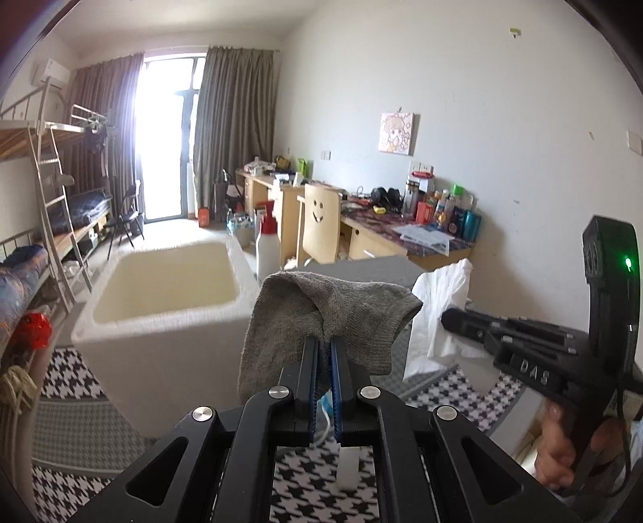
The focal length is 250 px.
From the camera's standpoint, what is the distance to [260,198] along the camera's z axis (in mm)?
2518

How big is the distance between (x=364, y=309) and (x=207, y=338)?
0.12 meters

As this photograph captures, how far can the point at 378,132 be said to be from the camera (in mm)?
1542

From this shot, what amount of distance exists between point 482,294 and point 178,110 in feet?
13.47

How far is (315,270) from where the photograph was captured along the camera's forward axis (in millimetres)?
604

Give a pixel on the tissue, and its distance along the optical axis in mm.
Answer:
[430, 314], 211 mm

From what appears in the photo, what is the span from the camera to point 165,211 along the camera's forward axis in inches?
122.30

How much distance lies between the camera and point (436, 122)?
1.13 m

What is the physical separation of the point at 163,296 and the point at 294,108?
10.420ft

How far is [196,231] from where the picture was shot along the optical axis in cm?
286.3

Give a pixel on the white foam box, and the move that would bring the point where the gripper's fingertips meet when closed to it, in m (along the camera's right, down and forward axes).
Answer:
[160, 322], offset (-0.119, -0.004, 0.020)

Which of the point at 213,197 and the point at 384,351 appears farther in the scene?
the point at 213,197

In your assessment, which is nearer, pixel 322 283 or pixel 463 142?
pixel 322 283

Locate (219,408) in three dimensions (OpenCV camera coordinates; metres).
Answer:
(-0.104, 0.128, 0.209)

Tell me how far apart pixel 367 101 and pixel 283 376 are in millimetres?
2069

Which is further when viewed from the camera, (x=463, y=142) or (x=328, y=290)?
(x=463, y=142)

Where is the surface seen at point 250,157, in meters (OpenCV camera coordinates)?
(-1.106, -1.856, 3.301)

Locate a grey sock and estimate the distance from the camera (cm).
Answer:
(321, 318), 12.6 cm

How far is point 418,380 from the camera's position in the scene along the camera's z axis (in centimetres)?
32.9

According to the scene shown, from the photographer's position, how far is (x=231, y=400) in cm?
21.1
